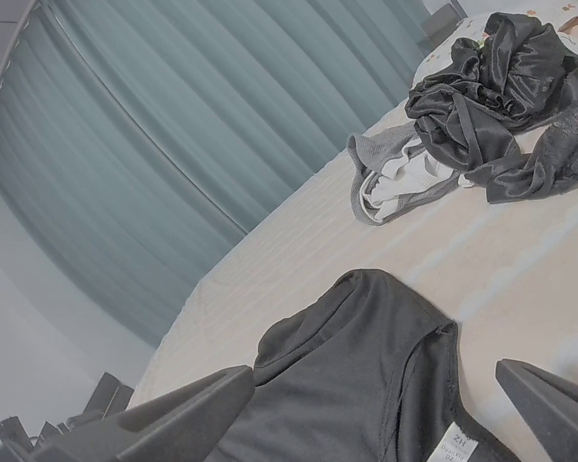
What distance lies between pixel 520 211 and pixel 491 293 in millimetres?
90

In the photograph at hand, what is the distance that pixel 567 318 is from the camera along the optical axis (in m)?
0.095

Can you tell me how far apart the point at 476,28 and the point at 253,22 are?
3.701ft

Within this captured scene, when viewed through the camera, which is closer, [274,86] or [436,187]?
[436,187]

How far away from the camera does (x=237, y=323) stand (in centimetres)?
55.0

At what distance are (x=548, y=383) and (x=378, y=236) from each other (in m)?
0.312

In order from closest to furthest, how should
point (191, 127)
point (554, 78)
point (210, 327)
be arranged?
1. point (554, 78)
2. point (210, 327)
3. point (191, 127)

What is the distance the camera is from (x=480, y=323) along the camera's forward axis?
14.6 centimetres

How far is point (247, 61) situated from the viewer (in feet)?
4.413

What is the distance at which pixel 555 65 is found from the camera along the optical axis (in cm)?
18.1

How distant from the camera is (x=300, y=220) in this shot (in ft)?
2.488

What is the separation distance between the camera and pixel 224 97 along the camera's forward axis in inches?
56.74

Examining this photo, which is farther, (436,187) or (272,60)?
(272,60)

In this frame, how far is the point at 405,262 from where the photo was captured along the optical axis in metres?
0.265

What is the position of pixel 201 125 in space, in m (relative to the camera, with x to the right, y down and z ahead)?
(-0.532, -0.603, 1.522)

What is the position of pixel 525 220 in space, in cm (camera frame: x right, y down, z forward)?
(19.9, -1.0, 16.6)

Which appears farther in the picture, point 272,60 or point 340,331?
point 272,60

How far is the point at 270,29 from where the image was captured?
1.257 metres

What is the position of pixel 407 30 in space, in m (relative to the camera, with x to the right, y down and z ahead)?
(0.580, -1.133, 1.156)

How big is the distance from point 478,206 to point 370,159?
0.174 metres

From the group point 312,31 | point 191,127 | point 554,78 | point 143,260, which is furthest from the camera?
point 143,260

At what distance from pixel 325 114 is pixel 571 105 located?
1.334 m

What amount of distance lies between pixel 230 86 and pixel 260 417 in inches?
61.35
